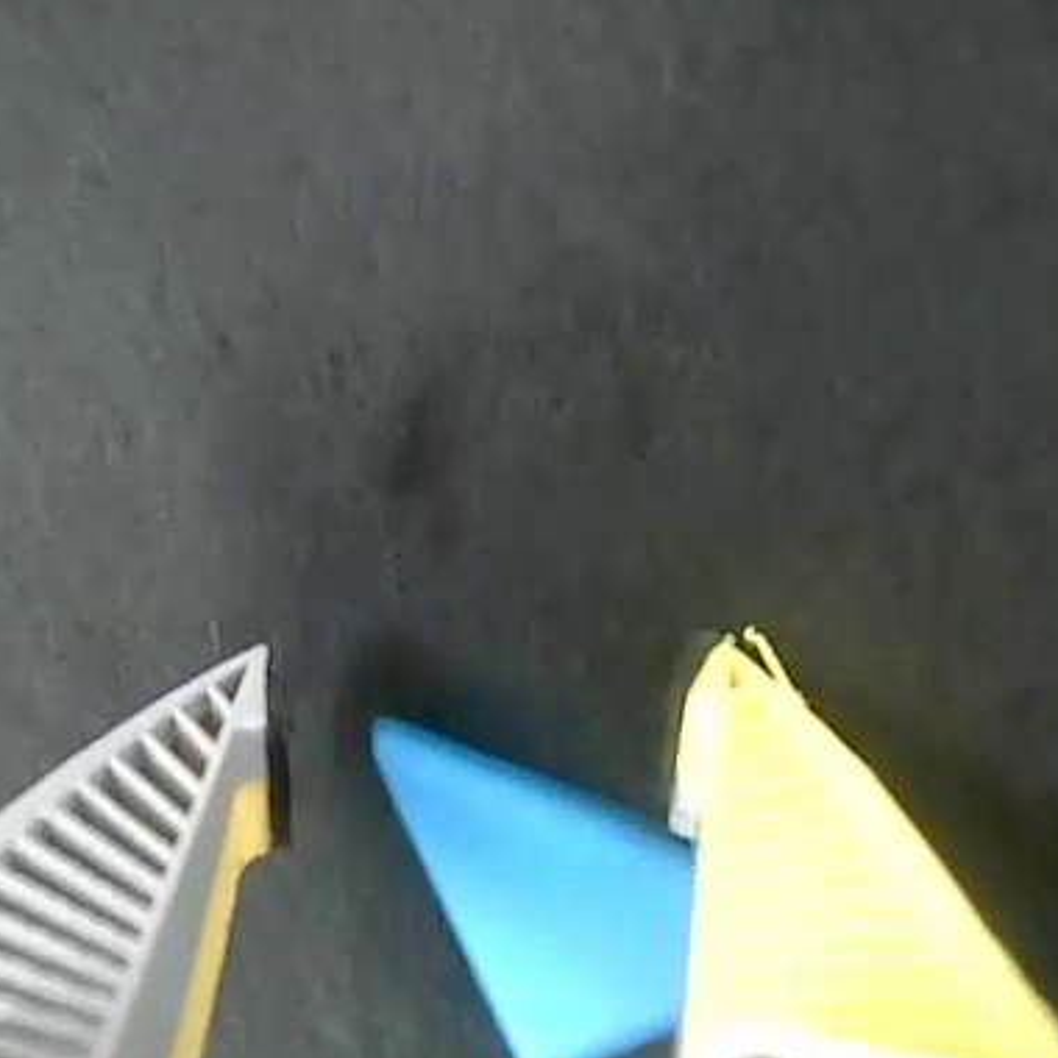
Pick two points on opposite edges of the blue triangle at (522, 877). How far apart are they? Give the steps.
Real span: about 2.0 cm
Opposite edges: (444, 913), (644, 822)
Apparent span = sqrt((644 - 444)^2 + (913 - 822)^2) = 220 px
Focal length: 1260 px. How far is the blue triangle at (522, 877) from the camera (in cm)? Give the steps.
Depth = focal length * real span / apparent span = 1260 * 2.0 / 220 = 11.5 cm
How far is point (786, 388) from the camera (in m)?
0.113
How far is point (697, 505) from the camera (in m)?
0.115
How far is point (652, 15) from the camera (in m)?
0.113
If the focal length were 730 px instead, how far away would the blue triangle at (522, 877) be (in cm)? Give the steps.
Depth = focal length * real span / apparent span = 730 * 2.0 / 220 = 6.6 cm
